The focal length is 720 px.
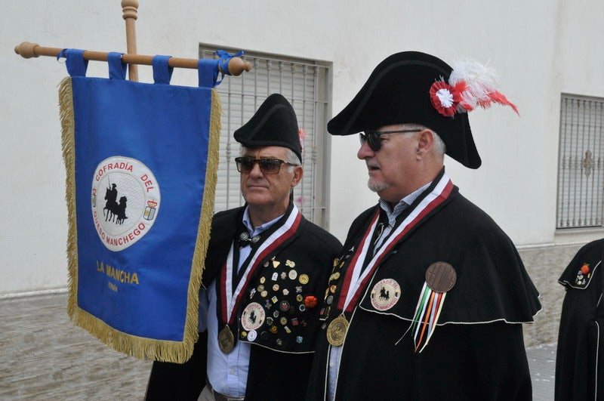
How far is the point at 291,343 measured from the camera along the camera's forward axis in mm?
3203

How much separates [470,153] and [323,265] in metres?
0.92

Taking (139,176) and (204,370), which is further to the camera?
(204,370)

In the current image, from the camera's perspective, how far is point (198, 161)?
2.85 meters

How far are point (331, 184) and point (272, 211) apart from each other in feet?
10.9

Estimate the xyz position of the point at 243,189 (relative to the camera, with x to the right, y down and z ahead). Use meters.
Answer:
(-0.28, -0.05, 3.43)

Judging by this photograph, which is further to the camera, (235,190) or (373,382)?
(235,190)

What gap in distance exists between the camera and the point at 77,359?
16.8 ft

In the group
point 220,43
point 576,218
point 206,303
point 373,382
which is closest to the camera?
point 373,382

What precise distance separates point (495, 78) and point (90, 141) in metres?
1.69

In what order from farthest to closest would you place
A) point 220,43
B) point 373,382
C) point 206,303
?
point 220,43 > point 206,303 > point 373,382

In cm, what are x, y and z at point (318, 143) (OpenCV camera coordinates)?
(16, -53, 677)

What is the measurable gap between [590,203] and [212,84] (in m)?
7.93

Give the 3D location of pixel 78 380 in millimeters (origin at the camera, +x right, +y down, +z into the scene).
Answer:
(-1591, 1277, 5121)

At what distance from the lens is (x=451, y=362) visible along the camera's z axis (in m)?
2.55

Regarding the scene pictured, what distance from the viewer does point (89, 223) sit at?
3096 mm

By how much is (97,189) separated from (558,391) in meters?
2.92

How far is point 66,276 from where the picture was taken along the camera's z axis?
5105 millimetres

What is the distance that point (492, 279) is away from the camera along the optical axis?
2.55 metres

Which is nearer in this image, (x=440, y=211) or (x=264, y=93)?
(x=440, y=211)

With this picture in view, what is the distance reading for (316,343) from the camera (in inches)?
118

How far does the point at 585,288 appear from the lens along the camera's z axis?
4.10 metres

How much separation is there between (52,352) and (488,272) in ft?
11.5
